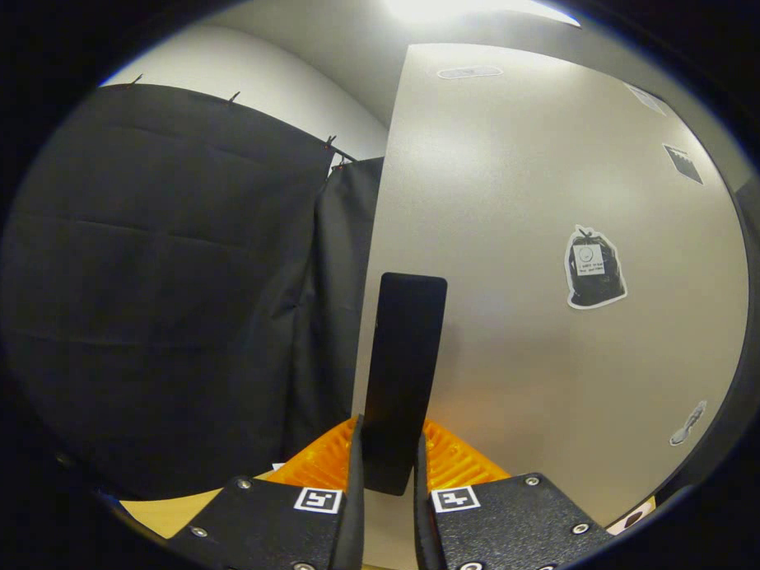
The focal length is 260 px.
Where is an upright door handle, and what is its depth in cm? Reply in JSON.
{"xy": [402, 378], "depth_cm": 11.3}
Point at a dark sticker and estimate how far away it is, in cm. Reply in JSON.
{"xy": [594, 268], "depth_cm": 11.8}
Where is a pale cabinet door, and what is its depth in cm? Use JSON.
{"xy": [558, 271], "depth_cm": 12.7}
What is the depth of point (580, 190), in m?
0.119
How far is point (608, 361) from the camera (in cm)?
11.6
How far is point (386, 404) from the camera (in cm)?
11.4
